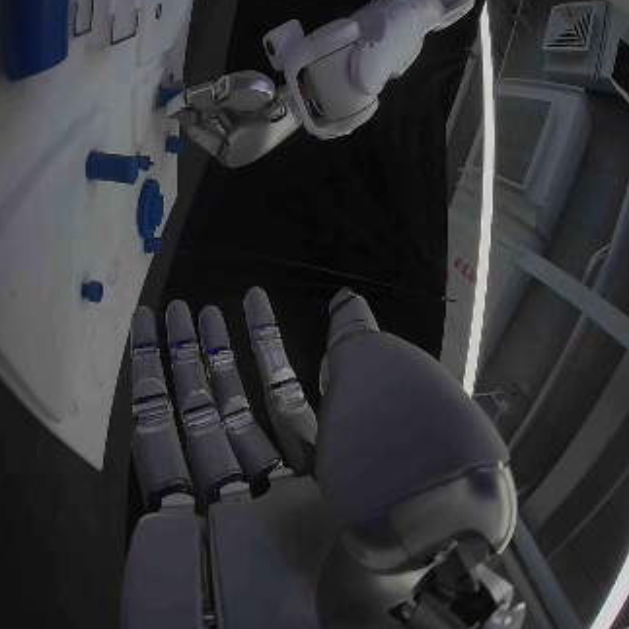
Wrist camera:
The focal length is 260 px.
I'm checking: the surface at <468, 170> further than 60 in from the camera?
yes
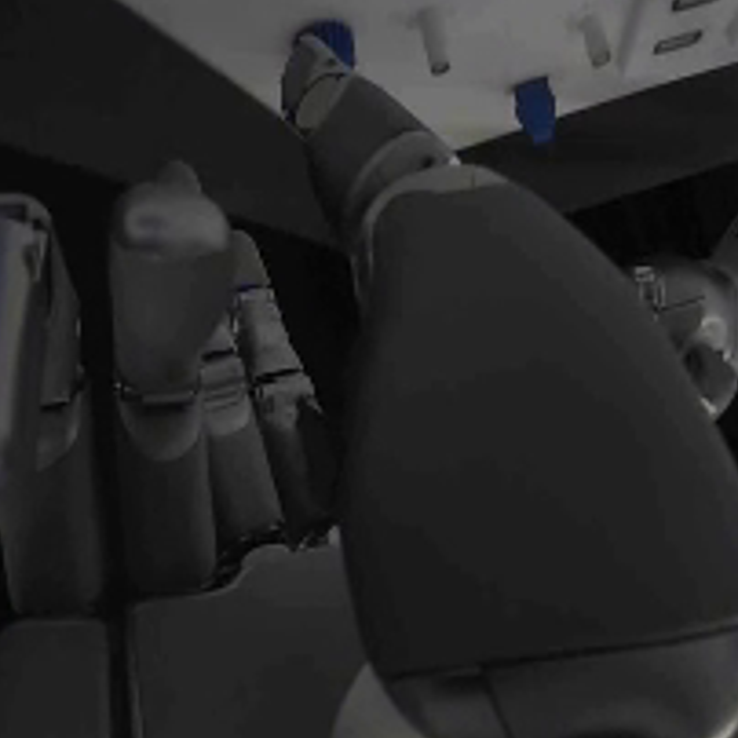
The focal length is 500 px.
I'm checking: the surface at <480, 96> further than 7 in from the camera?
yes
